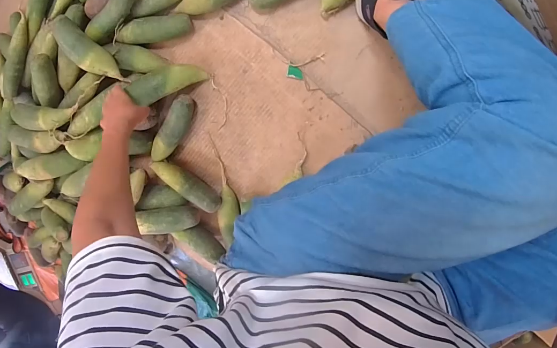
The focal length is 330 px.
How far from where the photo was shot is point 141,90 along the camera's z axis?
0.581 meters

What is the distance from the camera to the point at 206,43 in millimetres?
619

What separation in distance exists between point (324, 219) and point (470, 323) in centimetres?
26.4

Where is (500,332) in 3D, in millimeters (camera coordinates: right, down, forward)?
(287, 209, 322)

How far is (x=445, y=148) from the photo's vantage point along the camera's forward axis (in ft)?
0.731

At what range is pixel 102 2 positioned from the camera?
21.55 inches

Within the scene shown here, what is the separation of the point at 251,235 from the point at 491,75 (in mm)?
295

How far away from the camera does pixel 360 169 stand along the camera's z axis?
0.291m

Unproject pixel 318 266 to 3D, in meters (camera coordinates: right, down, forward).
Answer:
(0.038, 0.090, 0.313)

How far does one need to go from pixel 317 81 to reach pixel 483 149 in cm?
44.2

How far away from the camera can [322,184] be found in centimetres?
32.3

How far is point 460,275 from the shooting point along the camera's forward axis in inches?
14.60

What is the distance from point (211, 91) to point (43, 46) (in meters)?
0.411

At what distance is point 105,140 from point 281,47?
35.7 centimetres

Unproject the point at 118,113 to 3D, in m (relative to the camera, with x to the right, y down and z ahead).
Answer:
(-0.244, -0.091, 0.455)

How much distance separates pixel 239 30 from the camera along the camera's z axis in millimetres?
595

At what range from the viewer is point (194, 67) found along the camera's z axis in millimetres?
612
